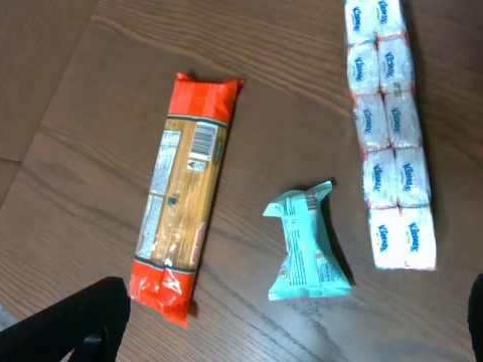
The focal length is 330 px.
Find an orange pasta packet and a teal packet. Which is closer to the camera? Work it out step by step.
Orange pasta packet: pixel (202, 101), depth ≈ 39.7 cm
Teal packet: pixel (312, 278), depth ≈ 33.3 cm
Compare the depths: 33.3 < 39.7
Closer: teal packet
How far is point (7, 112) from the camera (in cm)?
47.0
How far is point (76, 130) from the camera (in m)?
0.49
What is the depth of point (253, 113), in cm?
41.4
